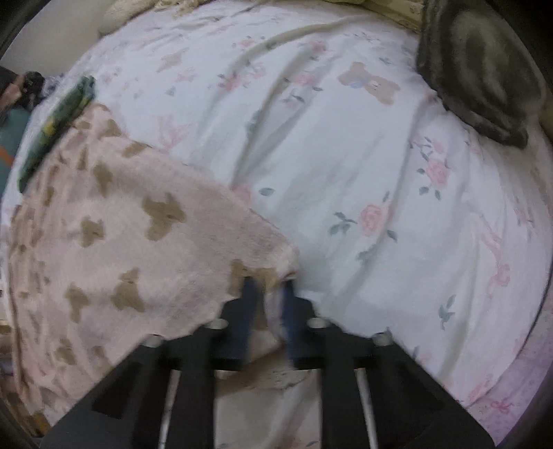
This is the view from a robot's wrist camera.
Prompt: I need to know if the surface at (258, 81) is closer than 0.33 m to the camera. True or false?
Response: True.

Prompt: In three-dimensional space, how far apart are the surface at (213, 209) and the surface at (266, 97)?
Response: 0.097 m.

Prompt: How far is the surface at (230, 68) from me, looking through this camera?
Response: 0.165 m.

